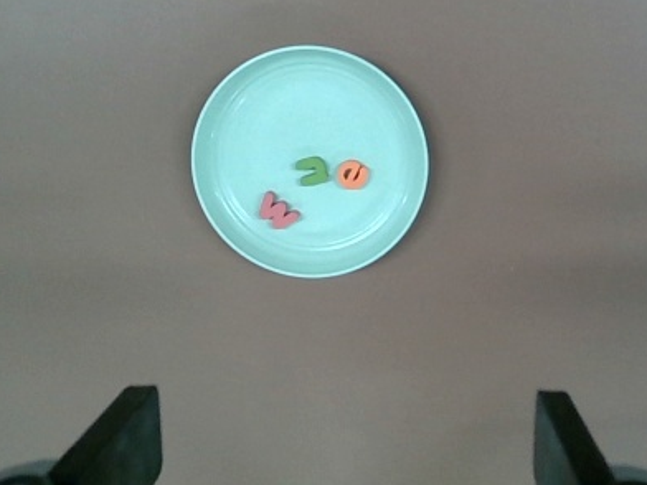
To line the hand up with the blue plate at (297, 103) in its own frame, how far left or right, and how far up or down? 6.8 centimetres to the left and 7.4 centimetres up
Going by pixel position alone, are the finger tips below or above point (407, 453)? above
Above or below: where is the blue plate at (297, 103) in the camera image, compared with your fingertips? above
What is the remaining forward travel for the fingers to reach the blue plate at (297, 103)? 38.9 centimetres
